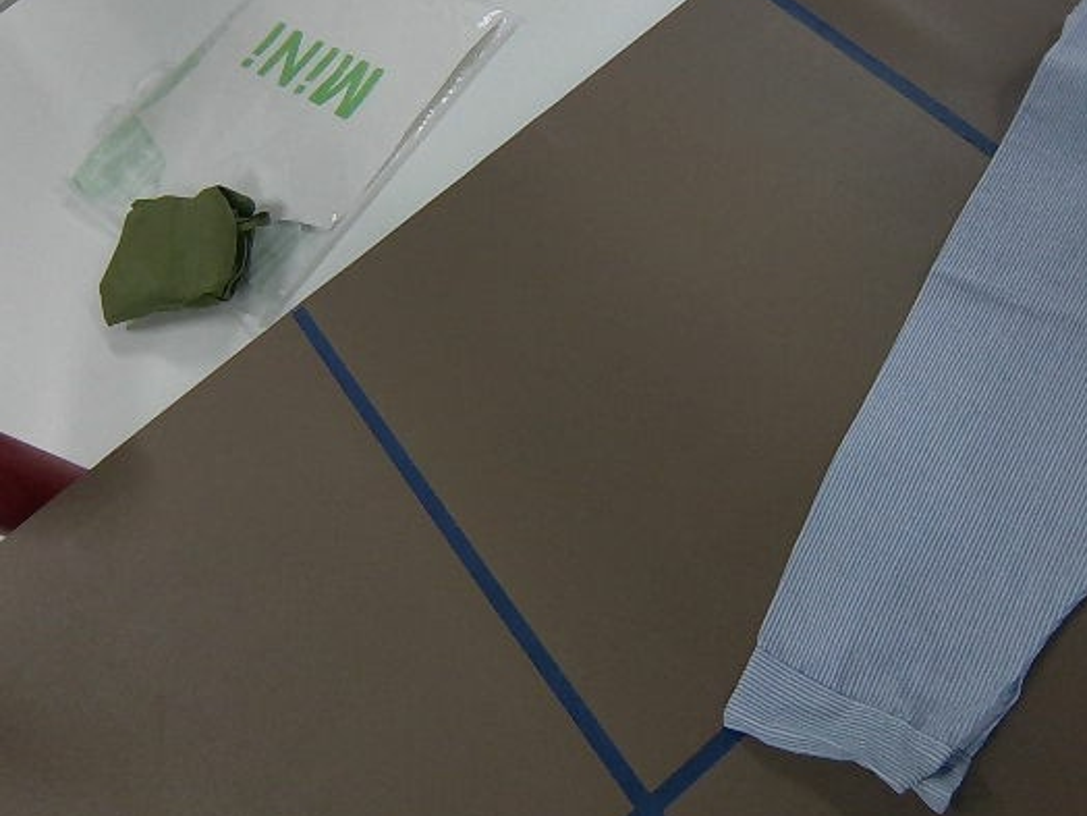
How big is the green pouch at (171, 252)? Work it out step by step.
True size ≈ 12.5 cm
Edge pixels: (108, 266), (252, 236)
Size in the image = √((252 − 108)² + (266 − 236)²) = 147 px
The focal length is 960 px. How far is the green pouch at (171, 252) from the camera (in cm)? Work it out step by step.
Depth = focal length × true size / size in the image = 960 × 12.5 / 147 = 81.6 cm
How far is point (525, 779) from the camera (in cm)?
49.9
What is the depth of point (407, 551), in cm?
56.8
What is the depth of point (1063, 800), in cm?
44.6
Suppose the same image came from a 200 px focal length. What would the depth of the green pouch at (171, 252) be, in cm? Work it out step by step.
Depth = focal length × true size / size in the image = 200 × 12.5 / 147 = 17.0 cm
